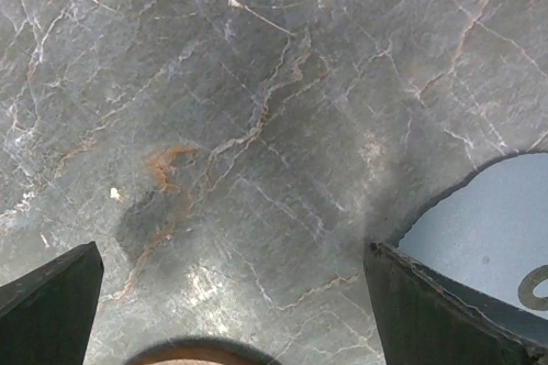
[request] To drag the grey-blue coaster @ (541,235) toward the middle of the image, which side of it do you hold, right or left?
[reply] left
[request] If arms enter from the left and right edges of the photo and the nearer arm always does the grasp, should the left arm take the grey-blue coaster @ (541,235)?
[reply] no
